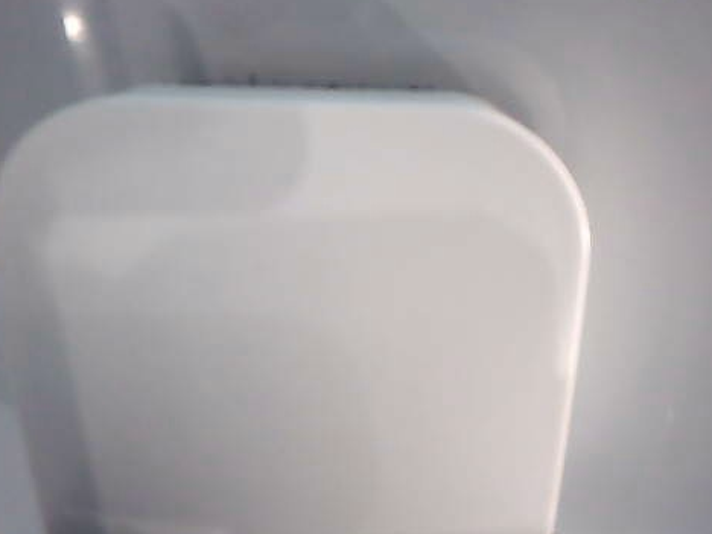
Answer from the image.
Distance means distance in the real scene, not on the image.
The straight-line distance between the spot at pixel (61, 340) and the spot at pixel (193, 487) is 2 cm.
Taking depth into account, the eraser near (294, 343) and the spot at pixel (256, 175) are 2 cm apart.
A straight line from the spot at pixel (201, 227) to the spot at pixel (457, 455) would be 4 cm long.
